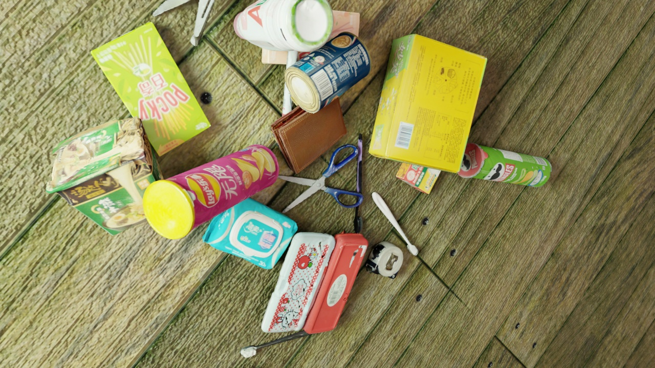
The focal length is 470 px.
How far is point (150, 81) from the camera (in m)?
0.614
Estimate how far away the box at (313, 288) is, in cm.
81.5
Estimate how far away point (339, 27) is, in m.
0.708
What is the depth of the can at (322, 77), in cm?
68.4
